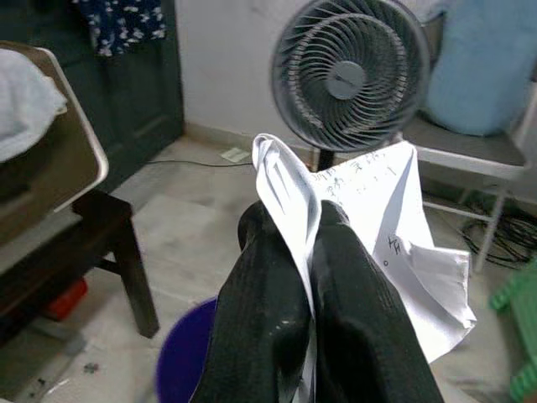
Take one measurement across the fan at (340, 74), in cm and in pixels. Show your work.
Real size ≈ 25.6 cm
Endpoints: (275, 102), (426, 40)
Apparent size = sqrt((426 - 275)^2 + (102 - 40)^2) = 163 px
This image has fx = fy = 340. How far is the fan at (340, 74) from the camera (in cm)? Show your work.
Depth = focal length * real size / apparent size = 340 * 25.6 / 163 = 53.4 cm
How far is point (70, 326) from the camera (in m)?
0.876
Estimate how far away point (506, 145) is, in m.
1.022
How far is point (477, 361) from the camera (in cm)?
88.8
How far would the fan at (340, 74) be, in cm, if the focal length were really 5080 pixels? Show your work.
Depth = focal length * real size / apparent size = 5080 * 25.6 / 163 = 797.8 cm
